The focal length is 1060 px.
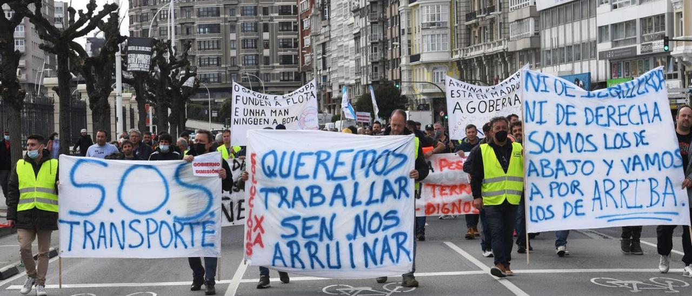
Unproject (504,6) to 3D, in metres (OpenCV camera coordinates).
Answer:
(11.69, -10.45, 78.44)

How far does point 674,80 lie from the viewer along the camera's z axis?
5416cm

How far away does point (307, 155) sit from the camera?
34.0ft

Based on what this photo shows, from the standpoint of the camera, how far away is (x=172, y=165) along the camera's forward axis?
1085 centimetres

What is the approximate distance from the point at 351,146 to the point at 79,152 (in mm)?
19666

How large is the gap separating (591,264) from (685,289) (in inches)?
84.9

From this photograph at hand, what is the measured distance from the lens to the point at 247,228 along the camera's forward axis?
10.4 m

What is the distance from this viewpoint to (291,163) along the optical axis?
1034 cm

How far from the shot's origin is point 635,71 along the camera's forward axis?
190 feet

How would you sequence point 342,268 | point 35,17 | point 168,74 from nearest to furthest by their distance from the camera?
1. point 342,268
2. point 35,17
3. point 168,74

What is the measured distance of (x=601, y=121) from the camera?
37.3ft

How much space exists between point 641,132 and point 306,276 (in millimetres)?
3936

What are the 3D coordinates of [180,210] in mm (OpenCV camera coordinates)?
(-1677, 632, 10734)

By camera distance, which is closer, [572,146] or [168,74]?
[572,146]

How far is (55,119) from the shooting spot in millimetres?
40125

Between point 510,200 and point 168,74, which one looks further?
point 168,74

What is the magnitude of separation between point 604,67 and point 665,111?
51.6 metres

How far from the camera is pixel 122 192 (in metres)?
10.8

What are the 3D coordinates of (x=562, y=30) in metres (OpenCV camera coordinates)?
(13.70, -7.44, 67.12)

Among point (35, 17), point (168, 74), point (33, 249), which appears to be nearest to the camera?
point (33, 249)

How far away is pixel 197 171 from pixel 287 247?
4.12 ft

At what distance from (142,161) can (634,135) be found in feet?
17.1

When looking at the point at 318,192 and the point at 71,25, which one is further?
the point at 71,25
